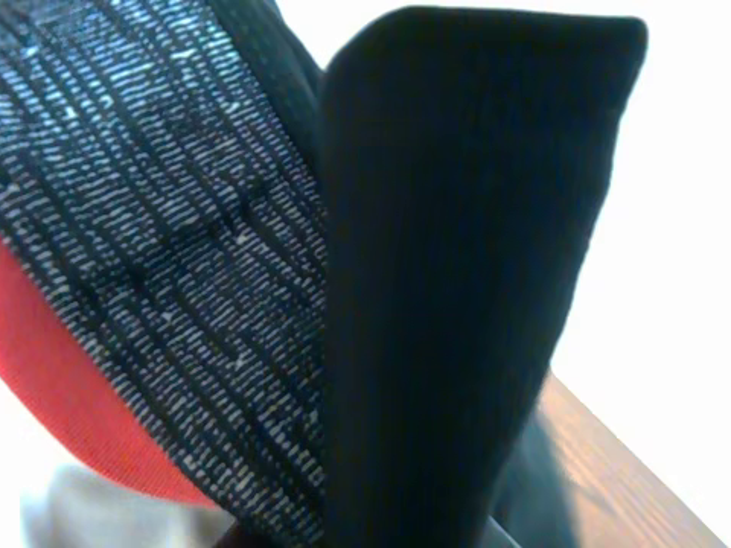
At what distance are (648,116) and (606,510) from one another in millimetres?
283

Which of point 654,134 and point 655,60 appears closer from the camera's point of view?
point 655,60

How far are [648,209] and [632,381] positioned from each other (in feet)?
0.485

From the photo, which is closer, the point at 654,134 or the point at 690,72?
the point at 690,72

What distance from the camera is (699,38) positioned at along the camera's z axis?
0.744ft

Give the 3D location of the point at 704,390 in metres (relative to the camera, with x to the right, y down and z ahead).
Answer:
(0.237, 0.082, 0.343)

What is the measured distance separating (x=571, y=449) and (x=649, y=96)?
0.253m

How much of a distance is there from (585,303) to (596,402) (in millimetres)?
104

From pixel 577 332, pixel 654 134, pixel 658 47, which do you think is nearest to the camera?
pixel 658 47

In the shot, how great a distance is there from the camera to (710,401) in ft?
1.138

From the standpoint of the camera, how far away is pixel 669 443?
15.33 inches

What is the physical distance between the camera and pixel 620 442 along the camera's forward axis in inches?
16.05

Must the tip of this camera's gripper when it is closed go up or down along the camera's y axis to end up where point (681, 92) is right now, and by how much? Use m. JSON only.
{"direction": "up", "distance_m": 0.124}

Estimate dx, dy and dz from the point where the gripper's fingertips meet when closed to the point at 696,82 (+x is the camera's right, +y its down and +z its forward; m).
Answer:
(0.161, -0.126, 0.142)

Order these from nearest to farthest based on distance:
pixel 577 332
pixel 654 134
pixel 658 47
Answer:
pixel 658 47, pixel 654 134, pixel 577 332

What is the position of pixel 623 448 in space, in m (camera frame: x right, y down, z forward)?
(0.214, 0.145, 0.408)

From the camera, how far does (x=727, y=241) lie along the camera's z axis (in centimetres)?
27.5

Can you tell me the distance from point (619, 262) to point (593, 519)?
188 millimetres

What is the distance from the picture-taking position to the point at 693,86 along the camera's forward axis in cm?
23.9

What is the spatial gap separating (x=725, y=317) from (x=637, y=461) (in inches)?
6.67

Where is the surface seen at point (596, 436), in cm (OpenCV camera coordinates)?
(18.4, 13.0, 39.3)

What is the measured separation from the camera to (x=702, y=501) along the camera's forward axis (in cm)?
41.2

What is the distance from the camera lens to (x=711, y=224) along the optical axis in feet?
0.899

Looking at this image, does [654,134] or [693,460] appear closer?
[654,134]

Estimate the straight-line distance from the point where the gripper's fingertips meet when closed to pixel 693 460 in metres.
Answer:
0.409

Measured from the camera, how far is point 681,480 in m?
0.408
